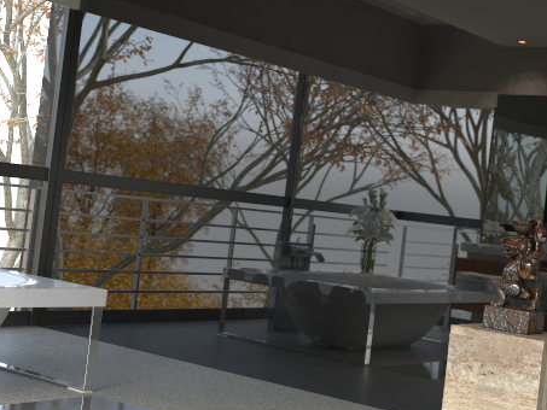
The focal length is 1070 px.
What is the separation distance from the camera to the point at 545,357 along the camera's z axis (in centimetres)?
325

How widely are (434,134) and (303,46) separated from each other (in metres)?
1.04

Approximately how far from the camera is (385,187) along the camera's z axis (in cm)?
574

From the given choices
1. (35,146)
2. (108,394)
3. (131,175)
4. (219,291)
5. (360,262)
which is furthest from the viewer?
(35,146)

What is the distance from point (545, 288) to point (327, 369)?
1.37 meters

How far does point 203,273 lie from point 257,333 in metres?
0.56

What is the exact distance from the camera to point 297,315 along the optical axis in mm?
6053

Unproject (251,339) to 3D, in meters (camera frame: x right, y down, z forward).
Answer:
(-0.12, 0.78, 6.25)

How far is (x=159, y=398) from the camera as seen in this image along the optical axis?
534 centimetres

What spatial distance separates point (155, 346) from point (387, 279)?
1756 mm

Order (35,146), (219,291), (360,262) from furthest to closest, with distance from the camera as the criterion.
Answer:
1. (35,146)
2. (219,291)
3. (360,262)

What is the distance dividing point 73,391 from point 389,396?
1.62 m

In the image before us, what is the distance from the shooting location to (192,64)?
6.70 metres

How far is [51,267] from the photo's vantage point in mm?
7388

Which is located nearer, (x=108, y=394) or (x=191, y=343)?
(x=108, y=394)

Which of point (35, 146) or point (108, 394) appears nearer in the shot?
point (108, 394)

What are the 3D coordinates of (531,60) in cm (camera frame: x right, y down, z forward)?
(129, -72, 525)

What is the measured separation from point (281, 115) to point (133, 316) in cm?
167

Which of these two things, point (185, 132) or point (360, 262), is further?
point (185, 132)

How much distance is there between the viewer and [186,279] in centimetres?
660

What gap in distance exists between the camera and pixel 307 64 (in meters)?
6.13

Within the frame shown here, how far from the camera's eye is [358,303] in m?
5.80

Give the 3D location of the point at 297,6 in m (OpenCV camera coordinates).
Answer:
(0.14, -1.16, 6.21)
